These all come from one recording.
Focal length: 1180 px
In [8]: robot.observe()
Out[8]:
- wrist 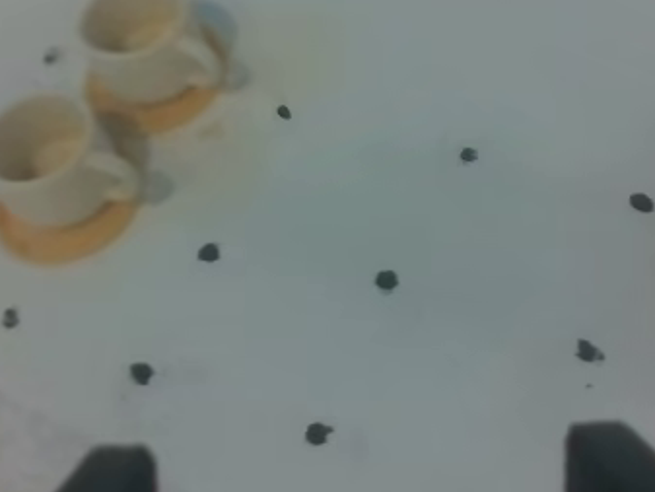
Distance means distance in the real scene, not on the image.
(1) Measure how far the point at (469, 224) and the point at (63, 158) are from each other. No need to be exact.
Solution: 0.20 m
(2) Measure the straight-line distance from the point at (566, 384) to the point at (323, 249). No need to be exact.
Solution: 0.12 m
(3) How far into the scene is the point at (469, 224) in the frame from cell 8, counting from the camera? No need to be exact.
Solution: 0.50 m
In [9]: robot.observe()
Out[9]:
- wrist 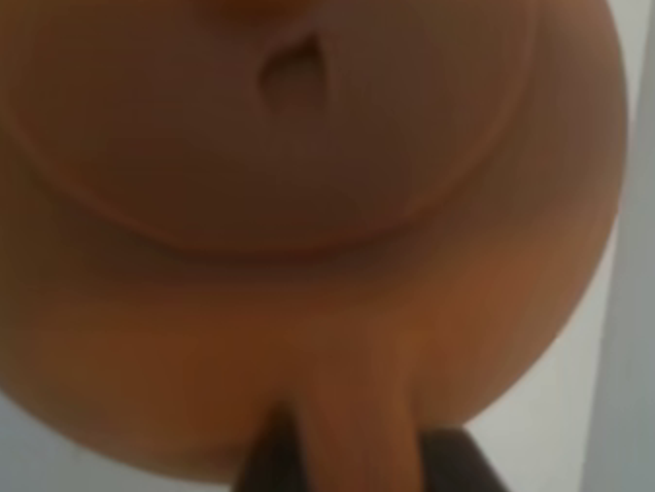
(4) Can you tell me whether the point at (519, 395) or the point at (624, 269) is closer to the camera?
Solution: The point at (519, 395)
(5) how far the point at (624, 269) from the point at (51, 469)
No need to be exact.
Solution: 0.26 m
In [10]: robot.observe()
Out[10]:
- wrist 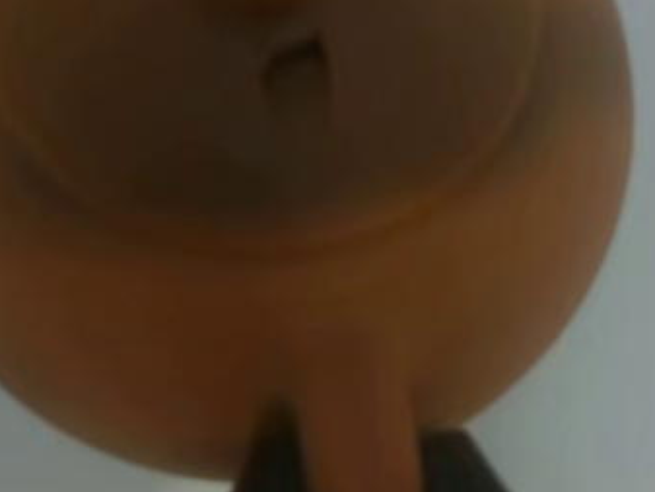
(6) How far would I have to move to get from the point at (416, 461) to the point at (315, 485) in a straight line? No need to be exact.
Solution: 0.01 m
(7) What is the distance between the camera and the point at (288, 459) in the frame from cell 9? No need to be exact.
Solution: 0.11 m
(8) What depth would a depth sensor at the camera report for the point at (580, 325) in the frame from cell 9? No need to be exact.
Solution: 0.39 m
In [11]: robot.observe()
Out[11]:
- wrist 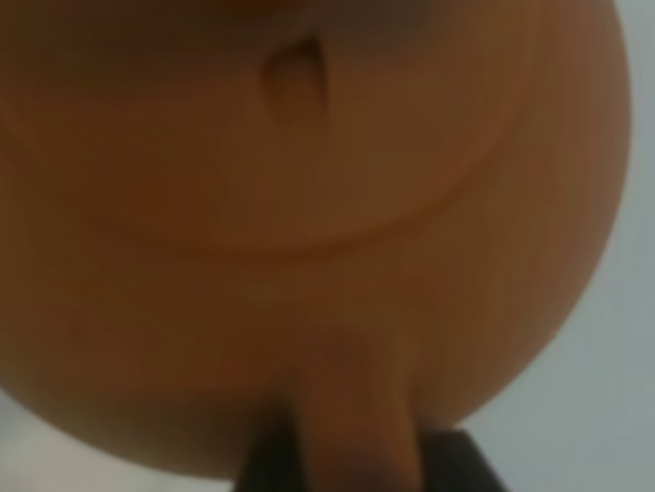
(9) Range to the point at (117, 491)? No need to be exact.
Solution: 0.30 m
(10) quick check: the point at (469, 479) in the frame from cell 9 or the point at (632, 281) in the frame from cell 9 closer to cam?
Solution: The point at (469, 479) in the frame from cell 9
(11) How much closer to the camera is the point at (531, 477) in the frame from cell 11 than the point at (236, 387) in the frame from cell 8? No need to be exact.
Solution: 0.13 m
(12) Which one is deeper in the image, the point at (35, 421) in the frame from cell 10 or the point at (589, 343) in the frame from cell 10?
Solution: The point at (589, 343) in the frame from cell 10
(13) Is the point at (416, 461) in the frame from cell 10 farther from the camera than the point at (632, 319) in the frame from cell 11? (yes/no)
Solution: No
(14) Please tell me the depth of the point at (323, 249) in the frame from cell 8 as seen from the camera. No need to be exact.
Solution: 0.51 m
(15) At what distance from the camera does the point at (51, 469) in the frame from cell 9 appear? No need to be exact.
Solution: 0.24 m
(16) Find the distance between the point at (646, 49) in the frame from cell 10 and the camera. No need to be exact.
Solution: 0.34 m
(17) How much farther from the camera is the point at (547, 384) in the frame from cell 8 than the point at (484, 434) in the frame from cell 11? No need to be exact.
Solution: 0.10 m
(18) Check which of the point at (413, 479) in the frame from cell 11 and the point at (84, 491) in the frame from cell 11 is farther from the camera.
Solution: The point at (84, 491) in the frame from cell 11
